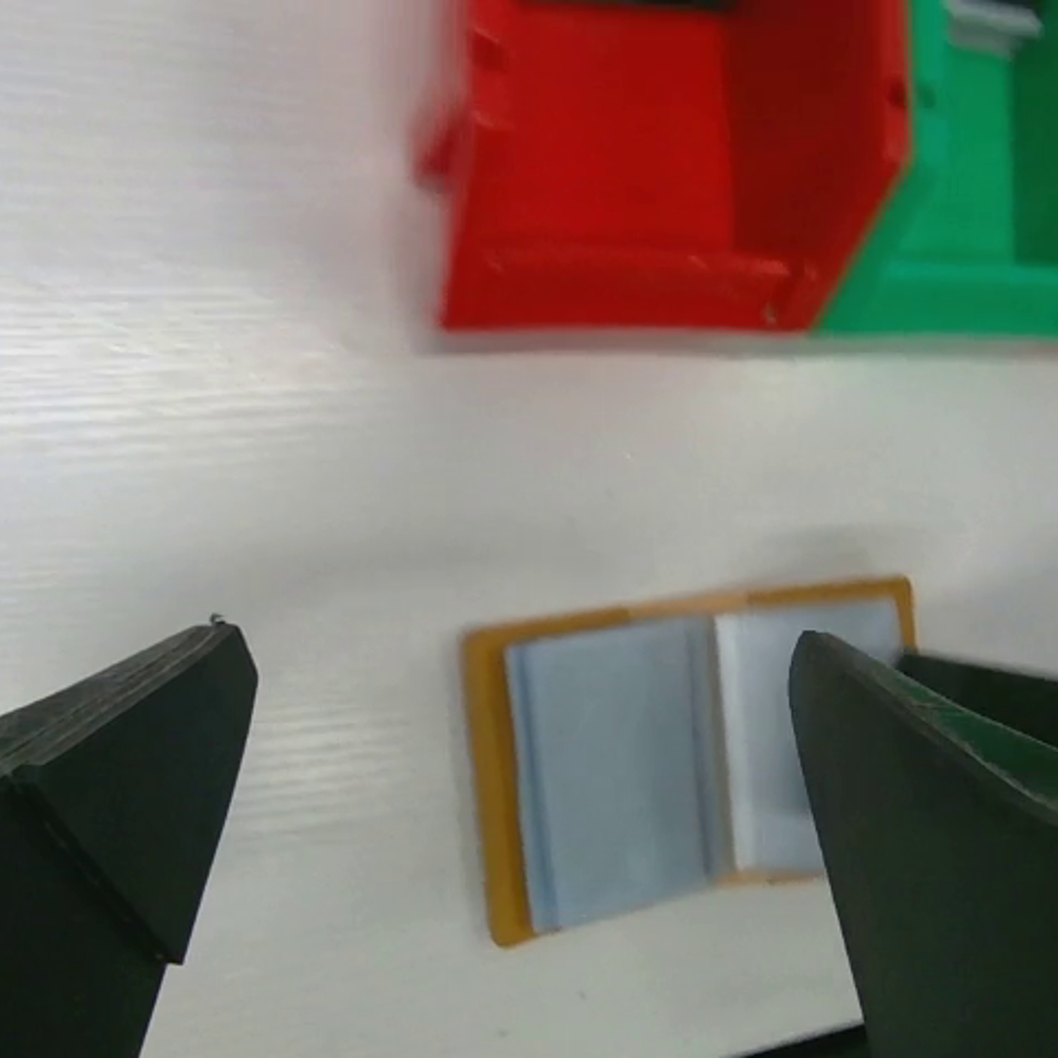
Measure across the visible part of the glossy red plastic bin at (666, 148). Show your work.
Actual span ≈ 13.3 cm
Edges: (419, 165), (900, 165)
Apparent span = 900 − 419 = 481 px
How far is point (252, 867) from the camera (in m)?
0.284
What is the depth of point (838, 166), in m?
0.268
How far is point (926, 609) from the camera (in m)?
0.360
